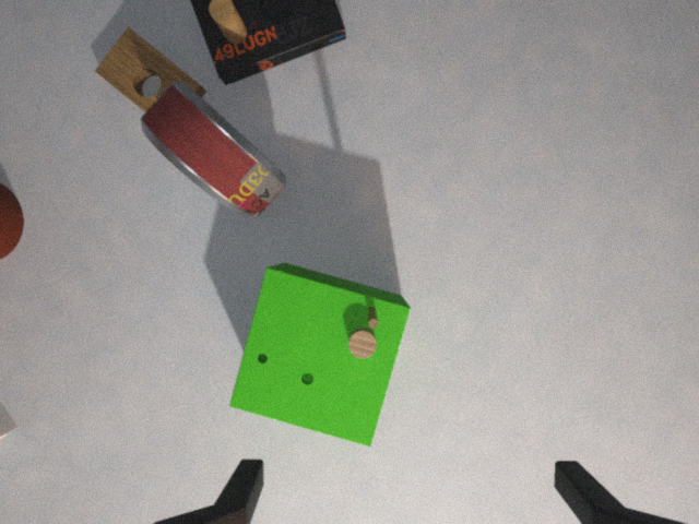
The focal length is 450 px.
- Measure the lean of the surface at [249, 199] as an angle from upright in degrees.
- ~27 deg.
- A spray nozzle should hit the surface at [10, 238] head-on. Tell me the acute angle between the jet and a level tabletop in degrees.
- ~13 deg.
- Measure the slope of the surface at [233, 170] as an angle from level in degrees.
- ~37 deg.
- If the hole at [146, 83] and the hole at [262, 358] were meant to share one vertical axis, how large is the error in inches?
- ~8 inches.
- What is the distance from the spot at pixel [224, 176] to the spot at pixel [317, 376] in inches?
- ~5 inches.
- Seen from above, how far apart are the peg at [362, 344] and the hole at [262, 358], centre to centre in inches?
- ~2 inches.
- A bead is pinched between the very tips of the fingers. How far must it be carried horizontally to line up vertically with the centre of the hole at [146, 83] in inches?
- ~10 inches.
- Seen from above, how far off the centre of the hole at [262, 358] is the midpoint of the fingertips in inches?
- ~3 inches.
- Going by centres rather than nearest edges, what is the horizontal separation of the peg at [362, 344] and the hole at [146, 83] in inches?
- ~9 inches.
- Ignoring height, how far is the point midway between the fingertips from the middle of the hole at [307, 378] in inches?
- ~2 inches.
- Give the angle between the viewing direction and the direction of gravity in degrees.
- ~3 deg.
